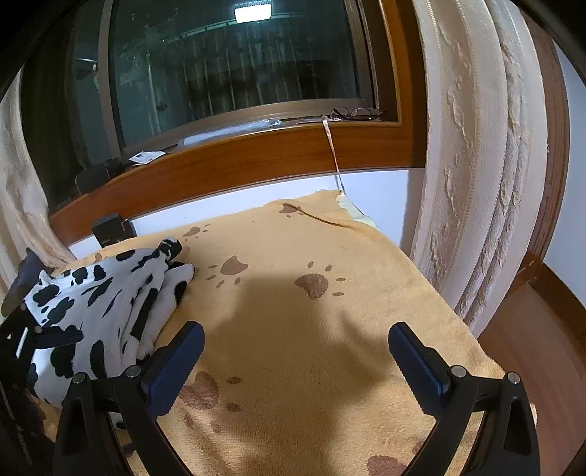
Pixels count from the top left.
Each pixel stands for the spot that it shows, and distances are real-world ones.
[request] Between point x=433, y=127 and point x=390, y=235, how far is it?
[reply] ~11.8 inches
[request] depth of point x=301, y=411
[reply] ~5.4 inches
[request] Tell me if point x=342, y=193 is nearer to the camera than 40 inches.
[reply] Yes
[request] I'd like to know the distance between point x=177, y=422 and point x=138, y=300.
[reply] ~5.7 inches
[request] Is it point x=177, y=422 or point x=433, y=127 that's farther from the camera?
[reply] Point x=433, y=127
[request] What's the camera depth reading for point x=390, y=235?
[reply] ~21.5 inches
